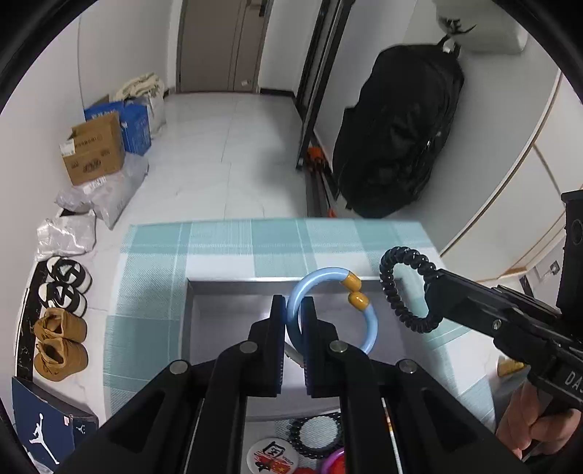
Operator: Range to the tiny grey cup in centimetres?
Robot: I can't see the tiny grey cup here.
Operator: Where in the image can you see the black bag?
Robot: [396, 131]
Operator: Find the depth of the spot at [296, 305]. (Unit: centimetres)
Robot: 11.1 centimeters
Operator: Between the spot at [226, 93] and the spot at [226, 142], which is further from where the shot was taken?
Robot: the spot at [226, 93]
